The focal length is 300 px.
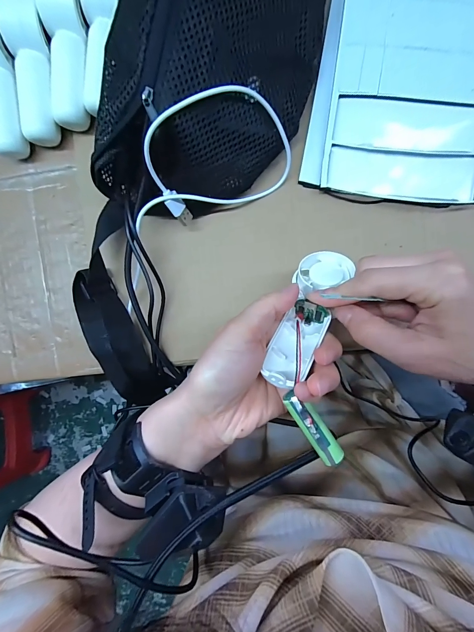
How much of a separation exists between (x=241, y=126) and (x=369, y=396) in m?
0.344

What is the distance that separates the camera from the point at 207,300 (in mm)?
284

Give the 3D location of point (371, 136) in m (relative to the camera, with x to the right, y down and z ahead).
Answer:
(0.113, -0.150, 0.251)

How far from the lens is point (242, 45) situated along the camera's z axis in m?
0.212

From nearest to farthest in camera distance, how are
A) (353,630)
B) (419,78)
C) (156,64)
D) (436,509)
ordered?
1. (353,630)
2. (156,64)
3. (419,78)
4. (436,509)

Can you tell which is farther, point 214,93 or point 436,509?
point 436,509

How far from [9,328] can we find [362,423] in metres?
0.389

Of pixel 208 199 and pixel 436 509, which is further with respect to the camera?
pixel 436 509

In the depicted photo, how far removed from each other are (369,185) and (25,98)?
0.303 meters

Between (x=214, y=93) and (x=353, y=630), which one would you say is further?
(x=214, y=93)

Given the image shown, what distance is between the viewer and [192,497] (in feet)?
0.580

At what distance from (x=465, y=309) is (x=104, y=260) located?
0.895 feet

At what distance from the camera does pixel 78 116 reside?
259mm

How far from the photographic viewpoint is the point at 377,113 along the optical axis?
9.73 inches

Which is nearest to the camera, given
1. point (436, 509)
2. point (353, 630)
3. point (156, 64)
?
point (353, 630)

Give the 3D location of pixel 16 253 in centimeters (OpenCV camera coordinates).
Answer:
(-21.6, -6.1, 29.4)

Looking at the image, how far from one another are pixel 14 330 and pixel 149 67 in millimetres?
260

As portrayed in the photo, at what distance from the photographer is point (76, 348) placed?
0.954 feet

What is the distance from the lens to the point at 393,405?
1.265 feet

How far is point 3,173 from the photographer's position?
29.3cm

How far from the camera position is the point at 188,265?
0.923 ft

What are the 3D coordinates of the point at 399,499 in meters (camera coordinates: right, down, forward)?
(0.160, 0.180, 0.294)
